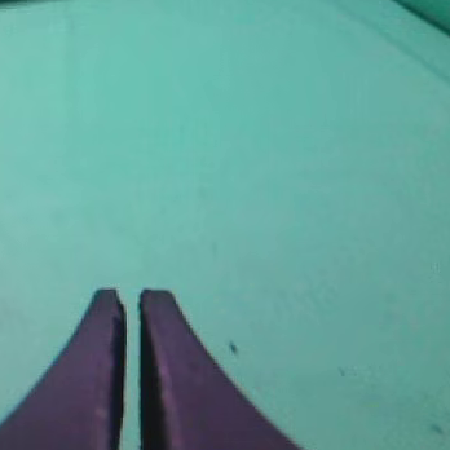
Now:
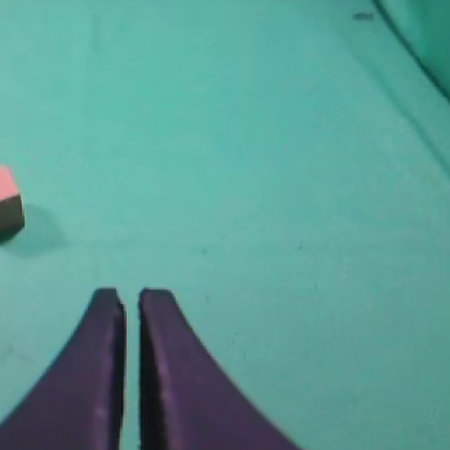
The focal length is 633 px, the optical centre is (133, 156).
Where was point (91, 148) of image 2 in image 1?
[82, 130]
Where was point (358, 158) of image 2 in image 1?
[354, 90]
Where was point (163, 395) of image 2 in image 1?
on the gripper
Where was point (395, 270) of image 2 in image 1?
[407, 175]
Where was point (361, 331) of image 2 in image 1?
[381, 231]
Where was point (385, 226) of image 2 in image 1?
[392, 141]
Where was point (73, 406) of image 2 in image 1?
on the gripper
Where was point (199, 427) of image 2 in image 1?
on the gripper
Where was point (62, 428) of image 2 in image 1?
on the gripper
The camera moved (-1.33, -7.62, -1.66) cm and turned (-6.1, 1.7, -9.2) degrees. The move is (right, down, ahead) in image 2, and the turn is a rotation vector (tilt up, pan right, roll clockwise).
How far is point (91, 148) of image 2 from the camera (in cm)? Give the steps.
Match in image 1: (82, 130)
Lens distortion: small
With the camera's turn undone = (82, 130) rotated by (6.1, -1.7, 9.2) degrees = (73, 53)
Parallax in y = 53 - 148 = -95 px
Pixels from centre = 53 - 156 = -103 px
Depth = (focal length * move down - pixels from centre * move ahead) / parallax = (633 * (-7.62) - (-103) * (-1.66)) / (-95) = (-4823.46 - 170.98) / (-95) = -4994.44 / (-95) = 52.6 cm
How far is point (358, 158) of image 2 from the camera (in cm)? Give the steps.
Match in image 1: (354, 90)
Lens distortion: small
With the camera's turn undone = (354, 90) rotated by (6.1, -1.7, 9.2) degrees = (349, 57)
Parallax in y = 57 - 158 = -101 px
Pixels from centre = 57 - 156 = -99 px
Depth = (focal length * move down - pixels from centre * move ahead) / parallax = (633 * (-7.62) - (-99) * (-1.66)) / (-101) = (-4823.46 - 164.34) / (-101) = -4987.8 / (-101) = 49.4 cm
